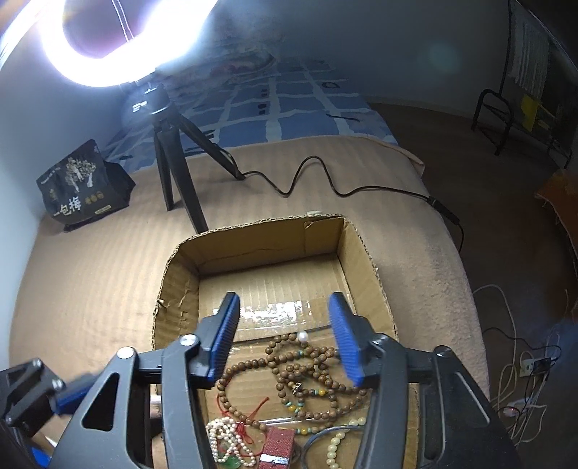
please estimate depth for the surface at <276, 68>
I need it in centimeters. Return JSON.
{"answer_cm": 78.3}
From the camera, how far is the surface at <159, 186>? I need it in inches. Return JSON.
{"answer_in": 13.8}
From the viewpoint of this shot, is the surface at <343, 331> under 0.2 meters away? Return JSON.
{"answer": true}
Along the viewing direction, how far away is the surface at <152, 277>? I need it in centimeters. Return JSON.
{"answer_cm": 24.3}
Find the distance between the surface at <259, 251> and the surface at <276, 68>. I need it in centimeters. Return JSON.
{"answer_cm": 97.2}
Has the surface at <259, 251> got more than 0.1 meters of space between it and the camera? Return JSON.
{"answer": true}
